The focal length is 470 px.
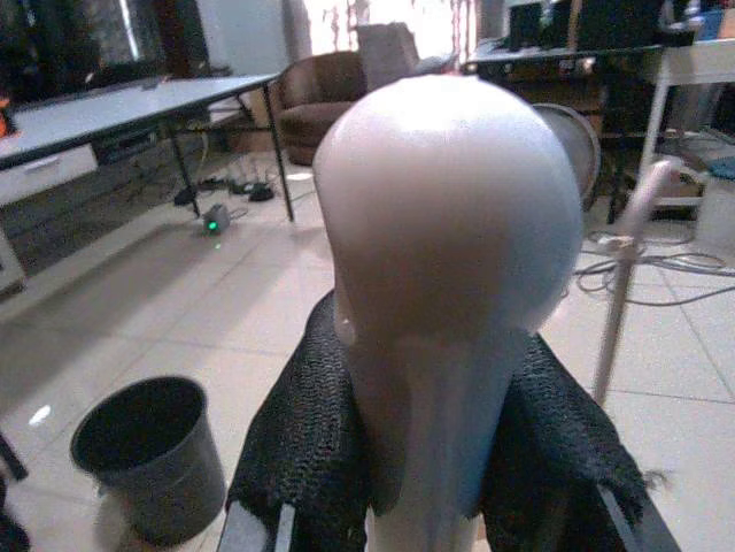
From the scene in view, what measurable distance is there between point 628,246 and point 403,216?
0.48 meters

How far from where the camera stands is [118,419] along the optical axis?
0.90m

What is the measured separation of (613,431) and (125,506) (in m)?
0.97

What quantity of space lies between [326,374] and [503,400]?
0.076 feet

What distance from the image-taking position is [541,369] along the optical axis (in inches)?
2.55

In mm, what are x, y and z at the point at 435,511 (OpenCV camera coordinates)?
(9, 35, 69)

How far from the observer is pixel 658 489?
885 mm

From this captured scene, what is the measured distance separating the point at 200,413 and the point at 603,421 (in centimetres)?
93.1

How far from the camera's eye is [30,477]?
3.355ft

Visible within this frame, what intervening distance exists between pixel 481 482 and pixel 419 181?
4.6 cm

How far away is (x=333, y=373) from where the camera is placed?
0.06m

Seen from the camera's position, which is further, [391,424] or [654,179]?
[654,179]

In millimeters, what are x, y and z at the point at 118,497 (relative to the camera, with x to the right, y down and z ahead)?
(-440, 384, 803)

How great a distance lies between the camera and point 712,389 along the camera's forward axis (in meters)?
1.07

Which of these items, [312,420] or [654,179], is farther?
[654,179]

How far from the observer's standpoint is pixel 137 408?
3.024 feet

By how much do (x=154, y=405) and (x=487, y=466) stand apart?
3.292 feet

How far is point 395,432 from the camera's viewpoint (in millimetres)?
59

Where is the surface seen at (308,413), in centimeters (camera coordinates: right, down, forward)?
(-0.8, 1.8, 6.0)

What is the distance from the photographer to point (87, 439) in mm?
841
